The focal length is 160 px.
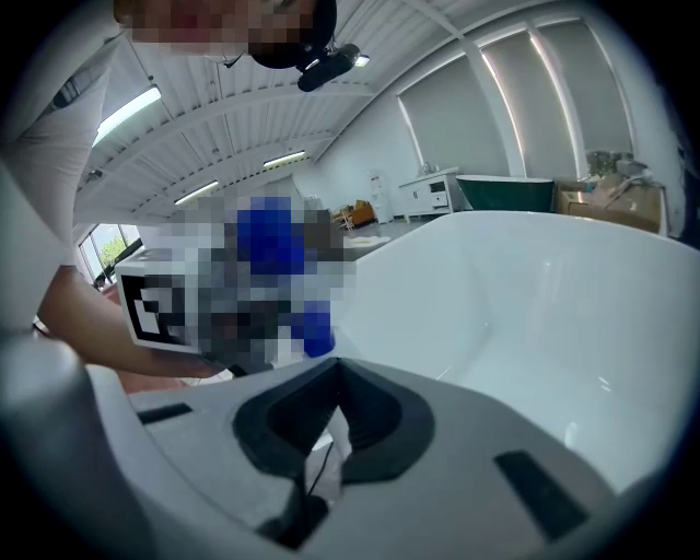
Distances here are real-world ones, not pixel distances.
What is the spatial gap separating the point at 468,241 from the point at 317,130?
16.861 feet

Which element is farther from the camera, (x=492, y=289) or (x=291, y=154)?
(x=291, y=154)

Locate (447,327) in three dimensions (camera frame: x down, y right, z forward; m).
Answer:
(0.179, 0.380, 0.535)

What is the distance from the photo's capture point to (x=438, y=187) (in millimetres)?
2363

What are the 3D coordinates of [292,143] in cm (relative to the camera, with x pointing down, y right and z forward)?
(-364.4, -139.4, 361.2)

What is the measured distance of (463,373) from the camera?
48.4cm

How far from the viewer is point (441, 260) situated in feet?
1.817

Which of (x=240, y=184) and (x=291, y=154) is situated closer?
(x=291, y=154)

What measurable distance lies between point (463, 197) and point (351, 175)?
10.981 ft

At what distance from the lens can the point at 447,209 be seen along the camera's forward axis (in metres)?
2.412

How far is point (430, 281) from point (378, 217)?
13.572 ft

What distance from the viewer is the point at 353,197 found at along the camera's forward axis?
16.543 feet

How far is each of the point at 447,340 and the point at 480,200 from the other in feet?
7.502

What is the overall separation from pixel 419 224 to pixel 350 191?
302.3cm

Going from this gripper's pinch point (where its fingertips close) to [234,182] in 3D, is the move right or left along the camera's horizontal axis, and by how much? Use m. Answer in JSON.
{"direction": "left", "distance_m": 3.713}

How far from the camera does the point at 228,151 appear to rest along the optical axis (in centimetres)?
275.6

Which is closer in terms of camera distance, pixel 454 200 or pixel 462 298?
pixel 462 298

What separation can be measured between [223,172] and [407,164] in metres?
4.694

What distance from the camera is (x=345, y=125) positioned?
3.421m

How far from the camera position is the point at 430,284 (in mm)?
532

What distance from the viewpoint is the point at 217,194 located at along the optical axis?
4.444 meters

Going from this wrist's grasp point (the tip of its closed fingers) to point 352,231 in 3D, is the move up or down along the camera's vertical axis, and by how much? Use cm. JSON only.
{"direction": "up", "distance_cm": 142.5}

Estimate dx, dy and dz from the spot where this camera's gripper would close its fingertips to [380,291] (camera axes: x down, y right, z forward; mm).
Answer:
(-16, 112, 372)

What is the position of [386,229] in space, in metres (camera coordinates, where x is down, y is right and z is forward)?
(-1.098, 0.931, 3.495)

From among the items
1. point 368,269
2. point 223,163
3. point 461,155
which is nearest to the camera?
point 368,269

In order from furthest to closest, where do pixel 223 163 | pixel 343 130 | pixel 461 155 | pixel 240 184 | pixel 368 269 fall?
pixel 240 184
pixel 343 130
pixel 223 163
pixel 461 155
pixel 368 269

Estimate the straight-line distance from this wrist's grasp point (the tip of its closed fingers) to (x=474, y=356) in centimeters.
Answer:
70.6
